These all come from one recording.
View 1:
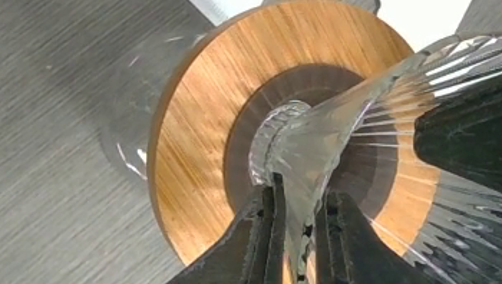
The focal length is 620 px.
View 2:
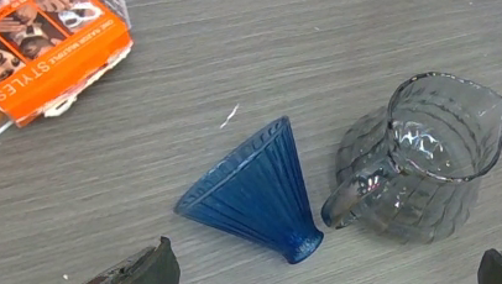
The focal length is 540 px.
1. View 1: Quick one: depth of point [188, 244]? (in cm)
18.1 cm
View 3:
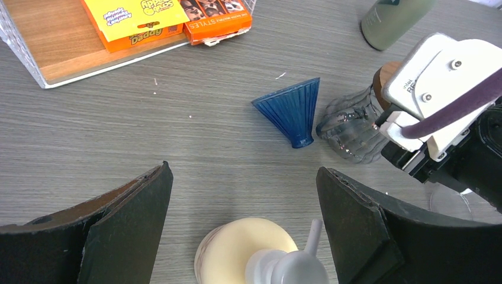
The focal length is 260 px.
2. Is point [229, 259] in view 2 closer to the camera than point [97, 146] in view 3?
No
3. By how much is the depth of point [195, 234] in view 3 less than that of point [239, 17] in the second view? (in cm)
17.3 cm
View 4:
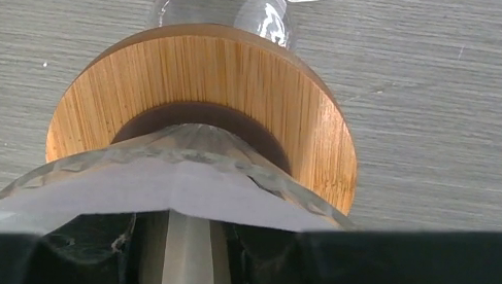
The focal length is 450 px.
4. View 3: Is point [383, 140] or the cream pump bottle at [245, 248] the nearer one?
The cream pump bottle at [245, 248]
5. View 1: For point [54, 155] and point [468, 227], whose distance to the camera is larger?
Point [54, 155]
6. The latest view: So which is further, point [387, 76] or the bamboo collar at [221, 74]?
Point [387, 76]
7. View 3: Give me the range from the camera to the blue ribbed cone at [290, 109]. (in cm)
32.8 cm
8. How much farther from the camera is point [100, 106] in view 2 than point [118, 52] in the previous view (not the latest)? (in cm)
8.8 cm
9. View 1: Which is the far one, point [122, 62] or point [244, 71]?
Point [122, 62]
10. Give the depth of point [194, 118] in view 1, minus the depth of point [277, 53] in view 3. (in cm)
-24.4 cm
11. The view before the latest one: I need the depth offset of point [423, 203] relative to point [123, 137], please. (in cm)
8.9 cm
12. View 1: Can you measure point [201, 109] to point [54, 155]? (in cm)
15.2 cm
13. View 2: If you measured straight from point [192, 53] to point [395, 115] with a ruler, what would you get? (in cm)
18.7 cm
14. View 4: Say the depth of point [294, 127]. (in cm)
13.1 cm
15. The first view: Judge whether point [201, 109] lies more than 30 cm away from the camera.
No
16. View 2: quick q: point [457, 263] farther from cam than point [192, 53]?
No
